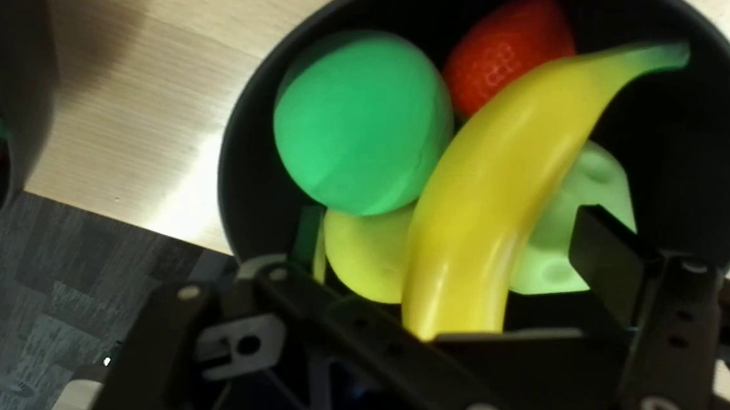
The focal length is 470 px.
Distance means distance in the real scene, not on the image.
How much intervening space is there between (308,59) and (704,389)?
0.130 m

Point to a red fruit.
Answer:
(512, 52)

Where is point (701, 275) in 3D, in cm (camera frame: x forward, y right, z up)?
(11.1, 8.0, -1.7)

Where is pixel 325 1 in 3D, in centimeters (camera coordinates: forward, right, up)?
(18.5, -1.5, 7.9)

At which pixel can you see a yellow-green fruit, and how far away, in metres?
[370,256], 0.173 metres

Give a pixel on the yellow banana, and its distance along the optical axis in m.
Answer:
[500,164], 0.130 m

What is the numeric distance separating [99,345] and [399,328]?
2.276m

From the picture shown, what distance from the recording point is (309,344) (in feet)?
0.308

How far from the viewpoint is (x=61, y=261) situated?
1.716 meters

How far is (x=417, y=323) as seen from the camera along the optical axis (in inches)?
5.44

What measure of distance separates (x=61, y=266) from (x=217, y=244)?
1.785m

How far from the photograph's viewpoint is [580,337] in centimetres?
9.4

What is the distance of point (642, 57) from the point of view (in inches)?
5.23

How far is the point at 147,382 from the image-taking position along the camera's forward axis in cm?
8.1

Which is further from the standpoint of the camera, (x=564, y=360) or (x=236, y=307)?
(x=236, y=307)

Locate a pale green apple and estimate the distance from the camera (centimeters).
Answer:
(554,256), 15.7 centimeters

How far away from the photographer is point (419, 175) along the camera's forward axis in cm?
15.6

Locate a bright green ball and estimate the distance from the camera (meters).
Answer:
(363, 123), 0.149 meters

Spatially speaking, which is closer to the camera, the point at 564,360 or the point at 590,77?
the point at 564,360

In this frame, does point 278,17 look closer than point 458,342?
No

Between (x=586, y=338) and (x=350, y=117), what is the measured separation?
0.301 ft

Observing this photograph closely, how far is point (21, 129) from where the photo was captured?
0.167m
